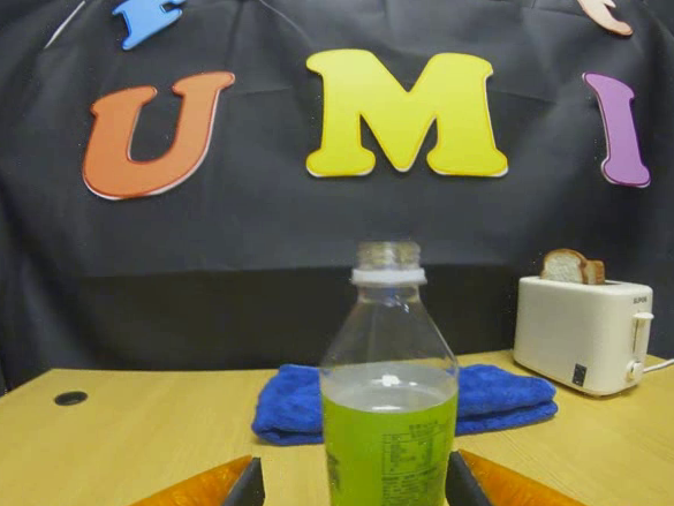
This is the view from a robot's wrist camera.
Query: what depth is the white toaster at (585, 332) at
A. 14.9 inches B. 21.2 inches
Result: A
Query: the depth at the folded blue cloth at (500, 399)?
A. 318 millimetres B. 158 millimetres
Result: A
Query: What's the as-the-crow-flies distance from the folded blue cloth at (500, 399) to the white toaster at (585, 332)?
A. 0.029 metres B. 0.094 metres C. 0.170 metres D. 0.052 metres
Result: C
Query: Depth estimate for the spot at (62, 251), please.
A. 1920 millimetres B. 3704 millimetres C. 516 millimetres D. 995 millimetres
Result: C
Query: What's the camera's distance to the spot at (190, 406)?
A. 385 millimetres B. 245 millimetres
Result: A
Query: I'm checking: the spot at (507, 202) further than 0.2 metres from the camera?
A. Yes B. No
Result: A
